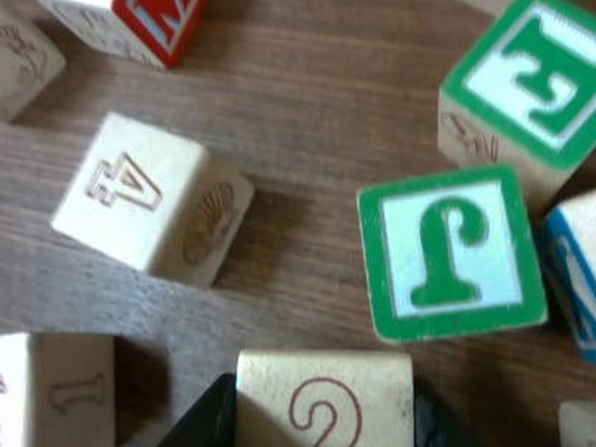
Q: Suppose the pale red-edged cube at (127, 0) stays put and the green-faced cube at (453, 273) is blown away from it. Would the green-faced cube at (453, 273) drift to the right in the photo?
A: yes
Q: Assuming the lens faces north, is the green-faced cube at (453, 273) west or east of the pale red-edged cube at (127, 0)?
A: east
